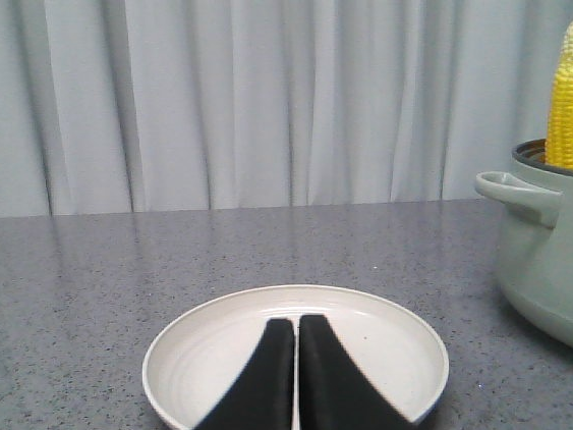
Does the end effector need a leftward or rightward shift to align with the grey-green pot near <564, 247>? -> Right
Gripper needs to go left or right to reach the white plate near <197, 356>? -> Left
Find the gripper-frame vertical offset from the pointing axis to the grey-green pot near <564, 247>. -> 6.7 cm down
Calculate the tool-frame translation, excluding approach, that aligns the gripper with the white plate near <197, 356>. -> 6.4 cm left, 14.7 cm down
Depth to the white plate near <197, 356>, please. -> 35.9 cm
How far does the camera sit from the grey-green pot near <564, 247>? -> 33.9 cm
